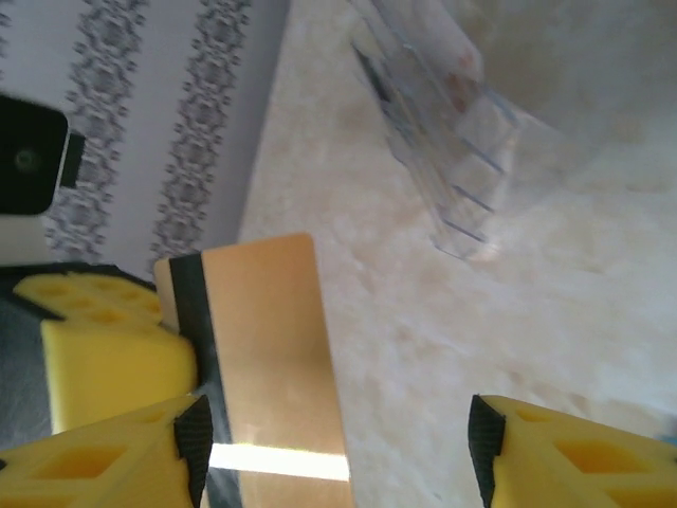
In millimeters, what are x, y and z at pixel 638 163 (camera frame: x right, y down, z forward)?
(150, -47, 206)

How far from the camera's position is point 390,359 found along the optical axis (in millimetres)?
330

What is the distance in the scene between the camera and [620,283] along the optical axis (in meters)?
0.206

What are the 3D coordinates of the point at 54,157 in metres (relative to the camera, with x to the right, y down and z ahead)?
(-0.108, -0.039, 0.157)

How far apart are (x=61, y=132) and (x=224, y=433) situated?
0.418 ft

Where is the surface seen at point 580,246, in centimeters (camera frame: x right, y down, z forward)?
(13.1, -0.7, 22.3)

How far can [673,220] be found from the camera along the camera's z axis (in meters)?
0.191

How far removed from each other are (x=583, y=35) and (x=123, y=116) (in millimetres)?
542

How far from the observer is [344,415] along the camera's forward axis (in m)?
0.368

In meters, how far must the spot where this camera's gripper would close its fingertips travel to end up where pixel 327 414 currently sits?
0.015

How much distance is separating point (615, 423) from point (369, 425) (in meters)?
0.186

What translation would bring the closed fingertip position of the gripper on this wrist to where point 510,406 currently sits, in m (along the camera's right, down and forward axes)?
(0.033, -0.006, -0.012)

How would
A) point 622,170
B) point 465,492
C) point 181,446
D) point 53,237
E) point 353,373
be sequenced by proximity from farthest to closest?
1. point 53,237
2. point 353,373
3. point 465,492
4. point 622,170
5. point 181,446

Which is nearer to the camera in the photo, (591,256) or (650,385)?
(650,385)

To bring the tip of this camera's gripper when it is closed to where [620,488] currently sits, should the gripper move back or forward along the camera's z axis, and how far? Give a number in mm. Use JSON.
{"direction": "back", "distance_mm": 37}

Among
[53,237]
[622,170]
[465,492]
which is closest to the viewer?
[622,170]

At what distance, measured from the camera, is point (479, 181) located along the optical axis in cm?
28.2

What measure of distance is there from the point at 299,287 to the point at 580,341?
0.179 metres

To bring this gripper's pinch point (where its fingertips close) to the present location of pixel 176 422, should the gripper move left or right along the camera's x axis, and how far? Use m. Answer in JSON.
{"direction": "left", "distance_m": 0.030}

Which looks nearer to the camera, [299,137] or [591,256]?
[591,256]

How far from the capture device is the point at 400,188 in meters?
0.346

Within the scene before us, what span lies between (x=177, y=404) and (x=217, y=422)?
0.132ft

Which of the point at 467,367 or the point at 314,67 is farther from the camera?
the point at 314,67

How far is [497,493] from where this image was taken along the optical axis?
0.079m

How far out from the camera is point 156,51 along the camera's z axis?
0.558 meters

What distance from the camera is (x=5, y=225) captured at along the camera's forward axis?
0.151 metres

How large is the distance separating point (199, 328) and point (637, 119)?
0.230 meters
